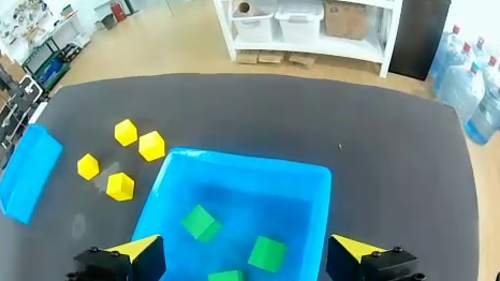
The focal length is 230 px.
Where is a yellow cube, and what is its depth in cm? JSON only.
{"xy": [121, 186], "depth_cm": 28.4}
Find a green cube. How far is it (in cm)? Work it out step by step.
Pixel: (266, 255)
Edge pixels: (253, 249), (282, 260)
Size in pixels = √((282 - 253)² + (260 - 249)²) = 31 px
Physical size ≈ 3.0 cm
Distance = focal length × physical size / size in pixels = 230 × 3.0 / 31 = 22.3 cm
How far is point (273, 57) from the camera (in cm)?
148.4
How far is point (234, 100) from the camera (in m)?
0.361
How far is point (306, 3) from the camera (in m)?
1.215
